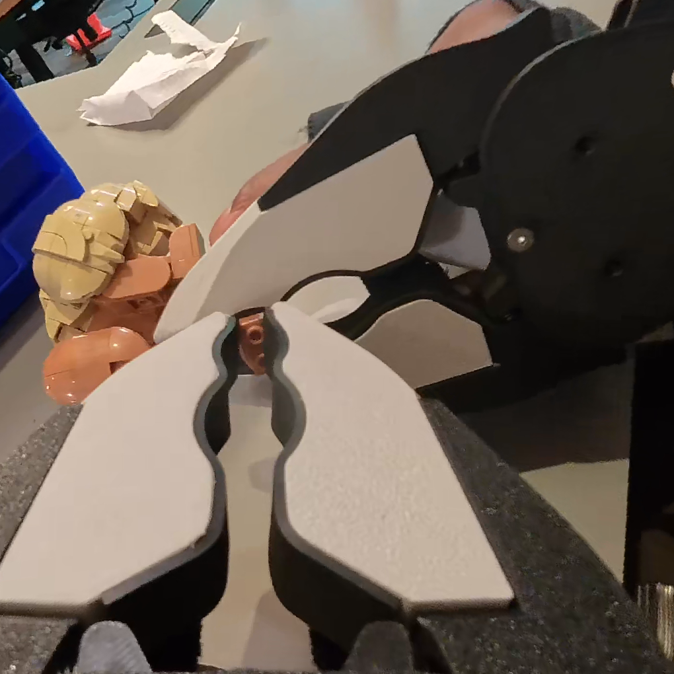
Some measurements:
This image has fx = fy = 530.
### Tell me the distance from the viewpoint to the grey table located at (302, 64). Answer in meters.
Roughly 0.420 meters from the viewpoint.

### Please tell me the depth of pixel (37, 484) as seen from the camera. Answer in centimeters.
Approximately 7.2 centimeters.

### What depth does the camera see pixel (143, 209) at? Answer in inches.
It's 9.4 inches away.

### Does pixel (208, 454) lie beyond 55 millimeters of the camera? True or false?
True

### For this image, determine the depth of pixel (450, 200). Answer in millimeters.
Roughly 138 millimeters from the viewpoint.

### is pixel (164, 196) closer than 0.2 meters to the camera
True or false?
False

